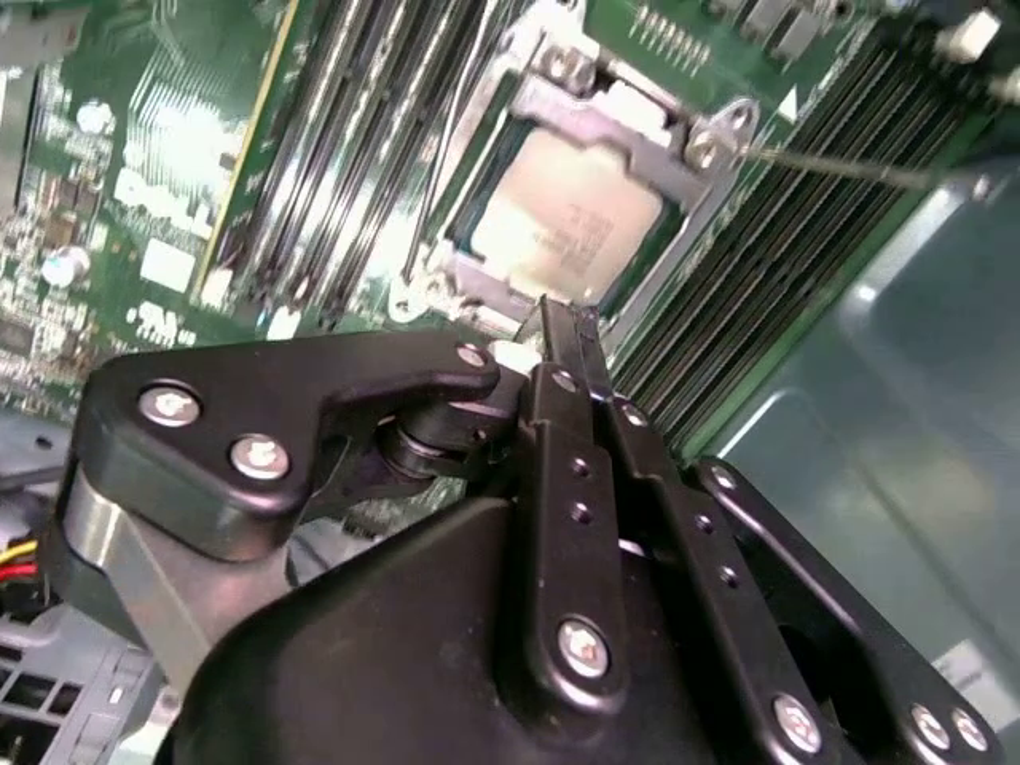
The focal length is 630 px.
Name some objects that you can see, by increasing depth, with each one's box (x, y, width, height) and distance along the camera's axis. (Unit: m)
- black memory slot: [317, 0, 164, 320], 0.164 m
- green motherboard: [0, 0, 902, 421], 0.166 m
- black memory slot: [258, 0, 144, 295], 0.180 m
- black memory slot: [647, 80, 269, 336], 0.186 m

